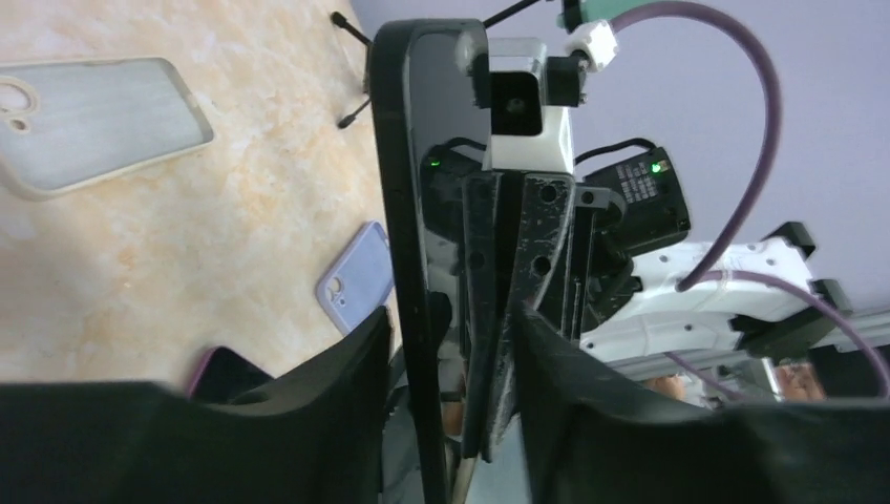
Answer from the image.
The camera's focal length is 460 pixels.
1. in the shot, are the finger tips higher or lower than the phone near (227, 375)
Higher
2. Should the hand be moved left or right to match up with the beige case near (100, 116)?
Left
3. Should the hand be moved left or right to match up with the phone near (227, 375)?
Left
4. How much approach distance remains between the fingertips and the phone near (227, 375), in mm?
56 mm
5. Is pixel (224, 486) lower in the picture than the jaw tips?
Yes
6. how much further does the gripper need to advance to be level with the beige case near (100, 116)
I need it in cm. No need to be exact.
18 cm
